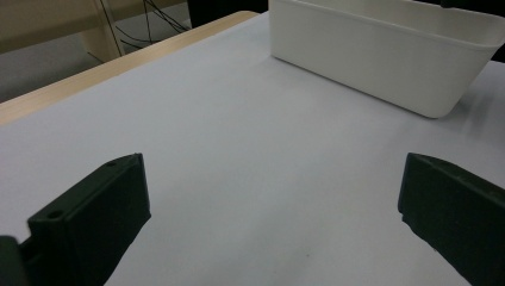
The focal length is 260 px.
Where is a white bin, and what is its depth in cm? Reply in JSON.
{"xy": [405, 50], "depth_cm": 28.0}
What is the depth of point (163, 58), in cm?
42.6
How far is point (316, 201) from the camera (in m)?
0.23
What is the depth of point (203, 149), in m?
0.28
